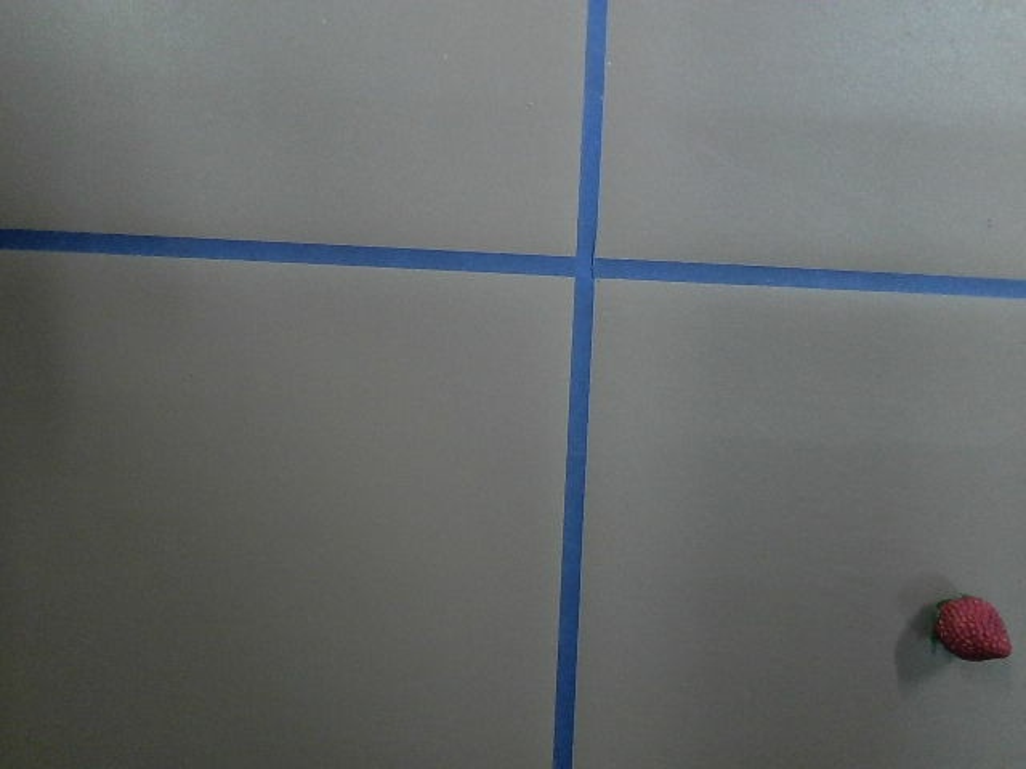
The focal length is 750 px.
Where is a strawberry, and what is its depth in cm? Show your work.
Location: (970, 632)
Endpoints: (972, 596), (972, 660)
Apparent size = 660 - 596 = 64 px
True size: about 3.0 cm
Depth = focal length * true size / apparent size = 750 * 3.0 / 64 = 35.2 cm
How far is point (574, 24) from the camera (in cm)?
36.7
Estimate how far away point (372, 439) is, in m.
0.370
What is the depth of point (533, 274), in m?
0.370
